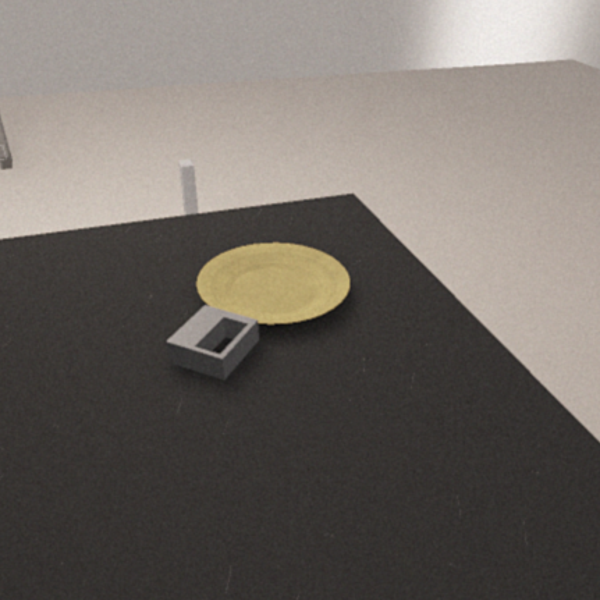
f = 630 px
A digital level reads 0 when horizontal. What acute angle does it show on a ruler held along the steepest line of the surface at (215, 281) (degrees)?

22

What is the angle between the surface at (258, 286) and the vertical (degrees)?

90

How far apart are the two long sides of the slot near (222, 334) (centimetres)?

3.9

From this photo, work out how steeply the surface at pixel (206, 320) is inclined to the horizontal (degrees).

1

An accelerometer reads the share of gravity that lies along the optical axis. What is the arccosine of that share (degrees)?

57

